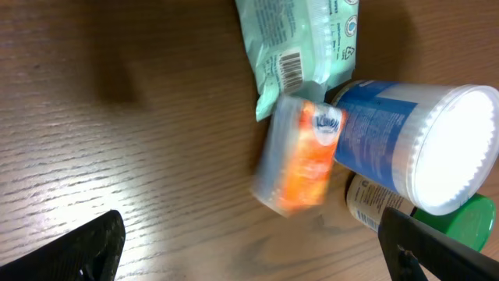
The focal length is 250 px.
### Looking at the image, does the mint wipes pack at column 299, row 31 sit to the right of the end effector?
yes

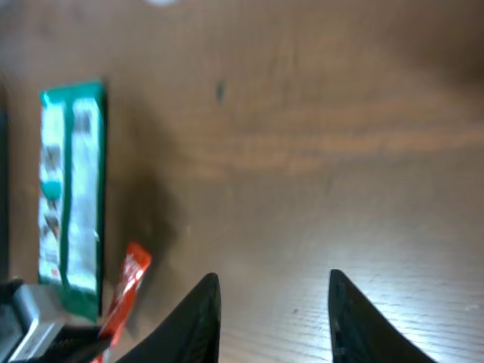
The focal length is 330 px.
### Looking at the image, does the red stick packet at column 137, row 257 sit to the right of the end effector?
no

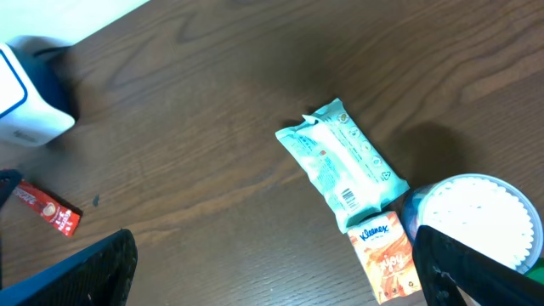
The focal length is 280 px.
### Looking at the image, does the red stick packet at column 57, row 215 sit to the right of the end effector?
no

